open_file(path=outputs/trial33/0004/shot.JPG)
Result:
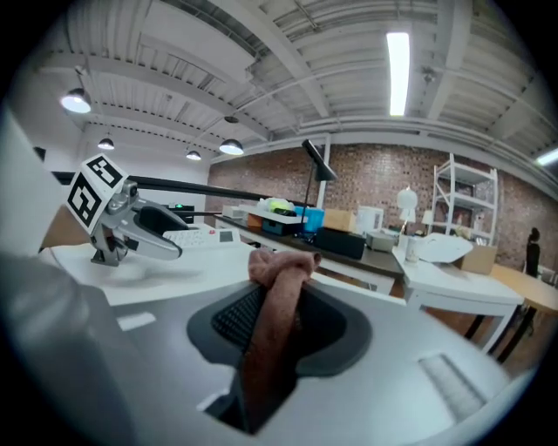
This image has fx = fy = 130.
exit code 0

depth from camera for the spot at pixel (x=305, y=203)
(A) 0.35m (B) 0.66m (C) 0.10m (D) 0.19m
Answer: (B) 0.66m
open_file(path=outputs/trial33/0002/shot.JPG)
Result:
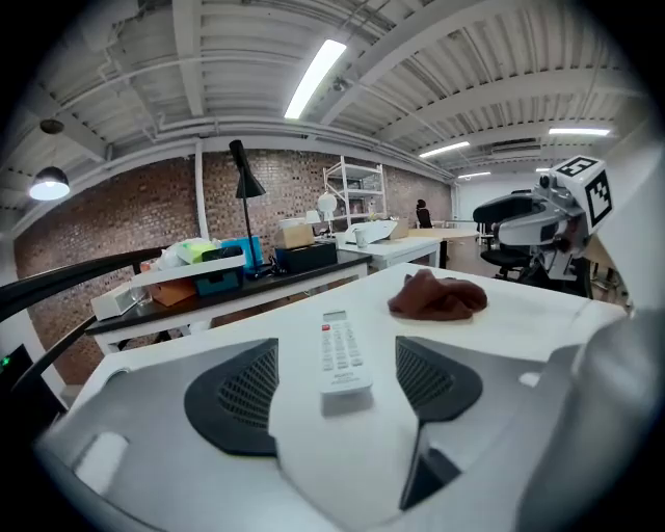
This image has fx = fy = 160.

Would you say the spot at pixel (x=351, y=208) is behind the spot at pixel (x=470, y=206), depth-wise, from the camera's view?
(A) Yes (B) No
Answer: (B) No
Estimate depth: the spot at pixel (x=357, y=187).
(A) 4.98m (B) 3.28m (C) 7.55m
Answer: (B) 3.28m
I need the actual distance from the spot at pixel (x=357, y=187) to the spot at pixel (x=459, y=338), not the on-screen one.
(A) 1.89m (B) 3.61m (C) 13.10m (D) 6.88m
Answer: (B) 3.61m
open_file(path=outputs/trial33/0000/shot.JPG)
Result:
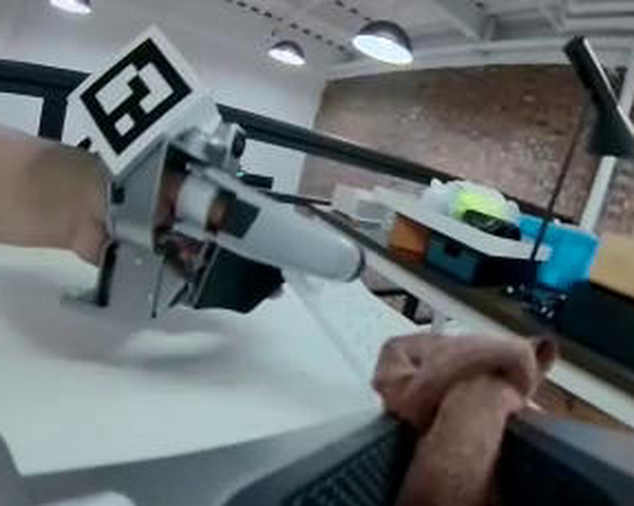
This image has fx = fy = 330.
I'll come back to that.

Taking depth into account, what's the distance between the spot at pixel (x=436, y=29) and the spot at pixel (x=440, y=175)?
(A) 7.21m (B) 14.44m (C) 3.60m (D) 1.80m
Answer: (C) 3.60m
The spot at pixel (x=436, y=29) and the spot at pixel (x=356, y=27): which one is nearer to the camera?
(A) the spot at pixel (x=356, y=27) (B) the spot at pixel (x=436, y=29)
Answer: (B) the spot at pixel (x=436, y=29)
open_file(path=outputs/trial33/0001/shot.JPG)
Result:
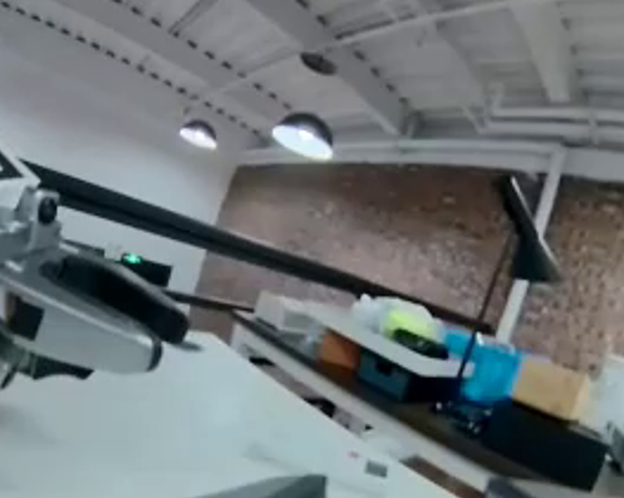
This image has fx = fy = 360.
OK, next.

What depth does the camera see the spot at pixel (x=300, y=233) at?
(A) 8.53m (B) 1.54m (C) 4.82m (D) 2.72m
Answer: (C) 4.82m
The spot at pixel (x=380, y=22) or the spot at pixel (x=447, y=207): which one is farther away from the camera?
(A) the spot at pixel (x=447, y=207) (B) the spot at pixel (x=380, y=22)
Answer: (A) the spot at pixel (x=447, y=207)
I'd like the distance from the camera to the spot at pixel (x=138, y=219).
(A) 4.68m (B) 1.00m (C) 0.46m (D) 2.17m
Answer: (B) 1.00m
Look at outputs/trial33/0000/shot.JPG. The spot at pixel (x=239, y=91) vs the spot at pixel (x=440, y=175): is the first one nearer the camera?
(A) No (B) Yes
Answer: (A) No
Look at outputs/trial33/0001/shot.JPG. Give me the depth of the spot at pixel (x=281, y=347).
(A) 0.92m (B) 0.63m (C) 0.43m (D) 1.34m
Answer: (A) 0.92m
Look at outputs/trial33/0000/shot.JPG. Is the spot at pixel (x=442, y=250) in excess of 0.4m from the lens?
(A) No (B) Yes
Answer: (B) Yes
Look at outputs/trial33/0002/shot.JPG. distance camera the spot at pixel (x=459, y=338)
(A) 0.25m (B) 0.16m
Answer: (B) 0.16m
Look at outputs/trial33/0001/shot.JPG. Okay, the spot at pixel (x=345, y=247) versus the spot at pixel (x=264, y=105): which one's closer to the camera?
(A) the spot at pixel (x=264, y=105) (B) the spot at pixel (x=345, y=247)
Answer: (B) the spot at pixel (x=345, y=247)
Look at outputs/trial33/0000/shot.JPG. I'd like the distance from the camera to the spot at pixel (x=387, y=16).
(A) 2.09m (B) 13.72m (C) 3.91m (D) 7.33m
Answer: (C) 3.91m
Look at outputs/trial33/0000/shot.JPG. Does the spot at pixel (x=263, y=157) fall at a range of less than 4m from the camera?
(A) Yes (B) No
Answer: (B) No
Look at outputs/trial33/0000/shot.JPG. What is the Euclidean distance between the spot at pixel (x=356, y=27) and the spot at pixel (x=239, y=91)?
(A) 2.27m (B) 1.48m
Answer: (A) 2.27m
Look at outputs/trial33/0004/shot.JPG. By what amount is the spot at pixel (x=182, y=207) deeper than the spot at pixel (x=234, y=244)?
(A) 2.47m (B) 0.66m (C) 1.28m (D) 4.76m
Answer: (D) 4.76m
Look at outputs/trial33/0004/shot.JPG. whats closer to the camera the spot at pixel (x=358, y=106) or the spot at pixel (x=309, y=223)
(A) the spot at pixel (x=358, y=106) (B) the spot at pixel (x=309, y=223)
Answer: (B) the spot at pixel (x=309, y=223)
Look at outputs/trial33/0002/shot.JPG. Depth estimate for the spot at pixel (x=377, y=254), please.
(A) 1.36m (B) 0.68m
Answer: (B) 0.68m
